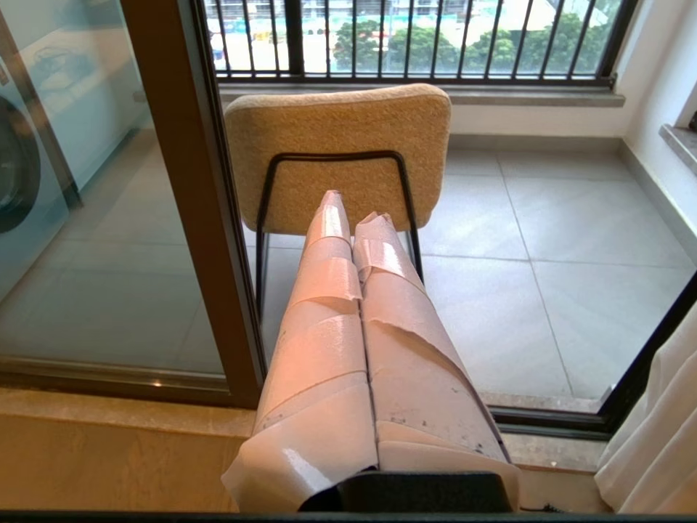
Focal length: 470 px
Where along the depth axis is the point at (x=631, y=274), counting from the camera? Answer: 1.82 m
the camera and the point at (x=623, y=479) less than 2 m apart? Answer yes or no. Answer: yes
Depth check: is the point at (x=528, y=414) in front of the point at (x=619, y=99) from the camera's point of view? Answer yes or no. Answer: yes
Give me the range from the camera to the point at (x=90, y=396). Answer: 1.37 m
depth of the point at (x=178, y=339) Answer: 1.21 m
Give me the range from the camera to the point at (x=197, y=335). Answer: 1.19 m
